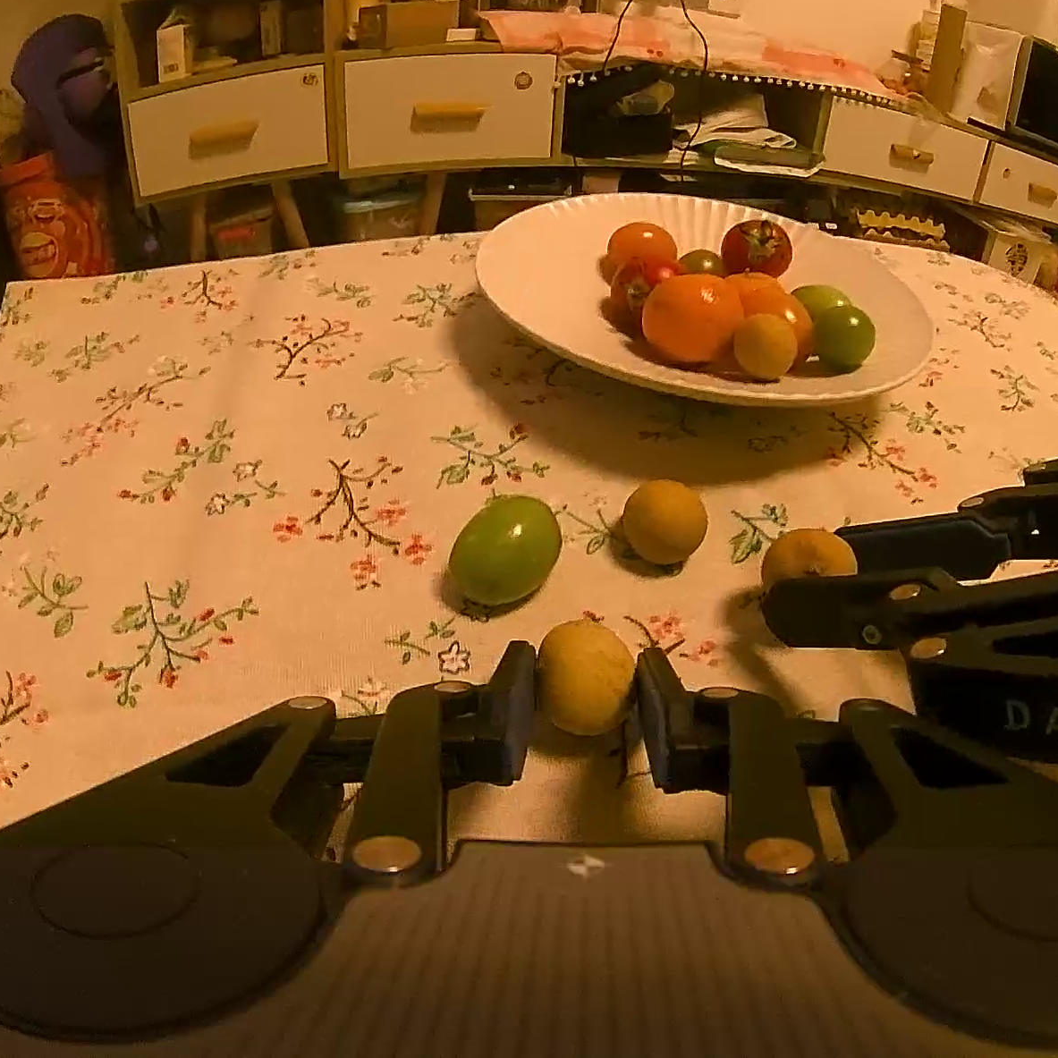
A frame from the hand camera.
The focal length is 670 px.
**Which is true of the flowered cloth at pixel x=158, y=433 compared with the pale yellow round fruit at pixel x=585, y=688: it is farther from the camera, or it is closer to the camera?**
Farther.

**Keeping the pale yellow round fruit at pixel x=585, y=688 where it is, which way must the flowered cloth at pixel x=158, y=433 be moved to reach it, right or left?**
Right.

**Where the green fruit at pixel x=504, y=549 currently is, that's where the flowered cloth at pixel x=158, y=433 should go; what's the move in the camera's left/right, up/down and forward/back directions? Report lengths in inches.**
Right by 6.1 in, then down by 1.7 in, then back by 2.0 in.

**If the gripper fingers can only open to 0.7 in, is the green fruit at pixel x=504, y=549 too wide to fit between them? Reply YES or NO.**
YES.

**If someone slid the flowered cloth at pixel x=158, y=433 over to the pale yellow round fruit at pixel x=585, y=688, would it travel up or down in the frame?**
Down.

